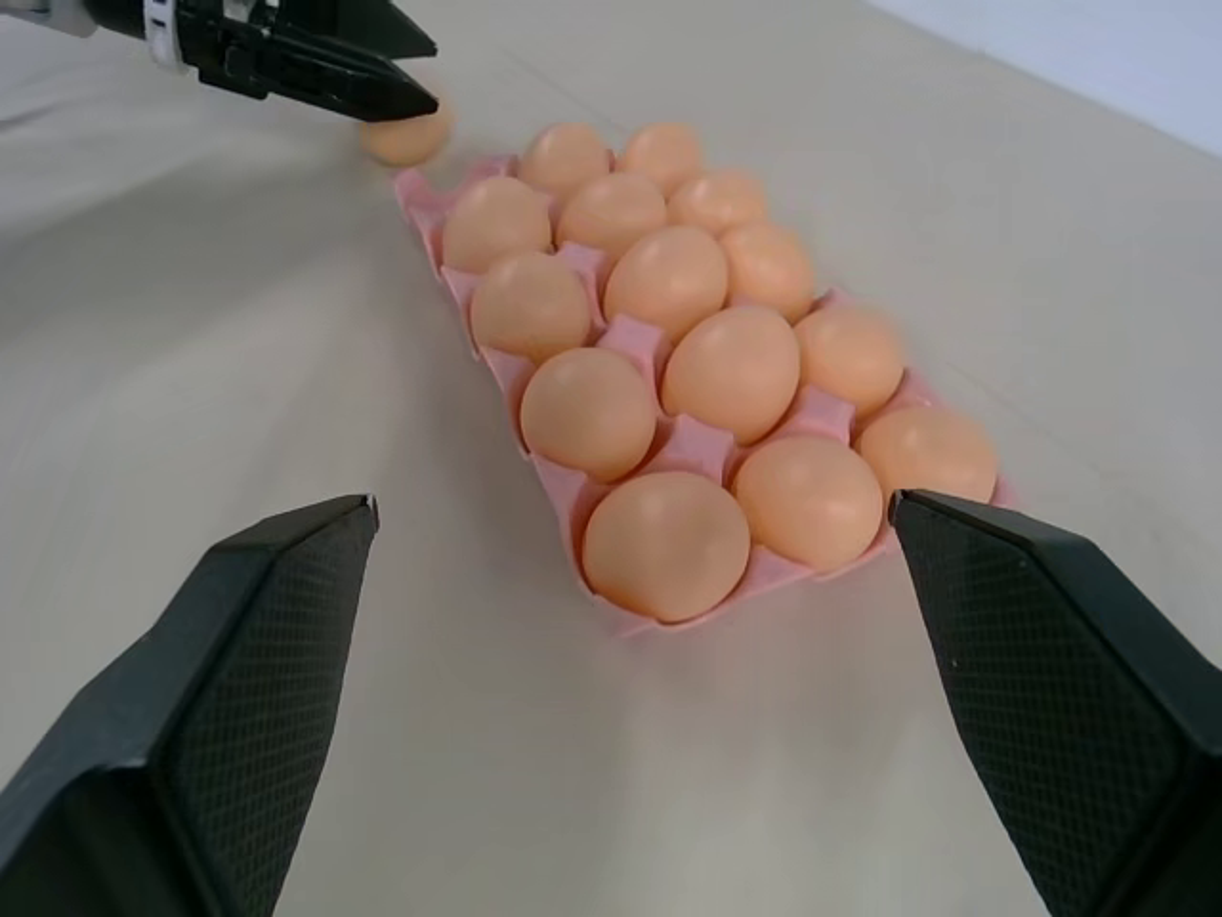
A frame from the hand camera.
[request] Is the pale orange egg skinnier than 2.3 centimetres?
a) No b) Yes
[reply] a
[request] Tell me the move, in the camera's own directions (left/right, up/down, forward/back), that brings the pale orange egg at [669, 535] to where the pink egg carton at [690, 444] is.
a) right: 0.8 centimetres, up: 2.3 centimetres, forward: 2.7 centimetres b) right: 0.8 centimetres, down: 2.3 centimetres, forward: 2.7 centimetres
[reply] a
